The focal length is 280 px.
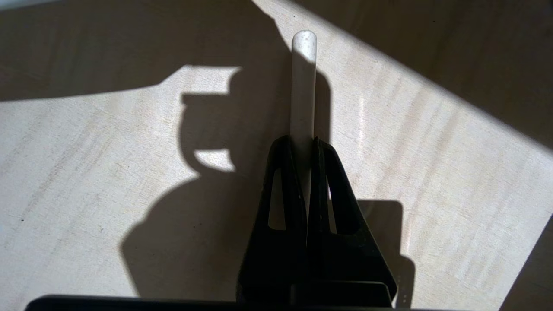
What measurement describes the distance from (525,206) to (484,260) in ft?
0.099

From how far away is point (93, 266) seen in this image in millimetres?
95

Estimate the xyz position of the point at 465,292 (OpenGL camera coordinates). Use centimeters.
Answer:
(7.3, -5.4, -10.8)

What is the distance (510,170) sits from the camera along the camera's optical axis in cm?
11.8

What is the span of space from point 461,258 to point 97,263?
13.9cm

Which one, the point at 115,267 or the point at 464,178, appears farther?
the point at 464,178

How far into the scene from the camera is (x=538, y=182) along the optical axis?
11.7 cm

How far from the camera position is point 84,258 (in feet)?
0.313

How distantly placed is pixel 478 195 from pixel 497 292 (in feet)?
0.127

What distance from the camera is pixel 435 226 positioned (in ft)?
0.369

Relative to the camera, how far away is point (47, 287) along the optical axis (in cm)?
9.5

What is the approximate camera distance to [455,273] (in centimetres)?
11.2

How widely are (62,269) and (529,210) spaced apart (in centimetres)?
18.6

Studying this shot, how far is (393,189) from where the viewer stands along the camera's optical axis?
0.378 ft

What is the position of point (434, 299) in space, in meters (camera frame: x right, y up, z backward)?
(0.059, -0.055, -0.106)

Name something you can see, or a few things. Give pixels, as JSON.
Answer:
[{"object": "stick", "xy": [303, 77]}]

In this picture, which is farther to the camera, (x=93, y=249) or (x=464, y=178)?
(x=464, y=178)
